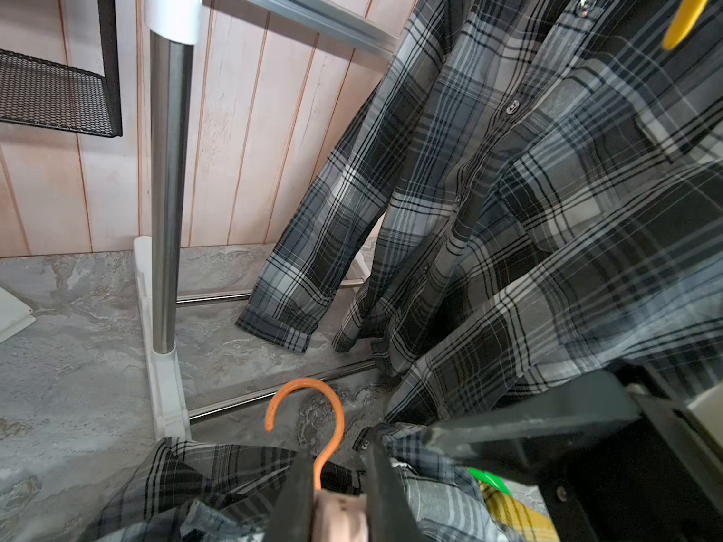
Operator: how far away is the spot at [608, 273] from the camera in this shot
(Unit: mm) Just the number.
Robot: 250
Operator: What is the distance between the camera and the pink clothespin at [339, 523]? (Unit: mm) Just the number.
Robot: 63
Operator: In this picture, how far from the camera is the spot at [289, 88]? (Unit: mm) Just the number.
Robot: 468
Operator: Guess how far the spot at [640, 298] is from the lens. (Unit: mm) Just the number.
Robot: 235
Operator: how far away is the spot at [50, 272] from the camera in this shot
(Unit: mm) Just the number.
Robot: 403
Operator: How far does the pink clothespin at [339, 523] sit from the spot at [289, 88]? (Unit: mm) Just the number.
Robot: 514
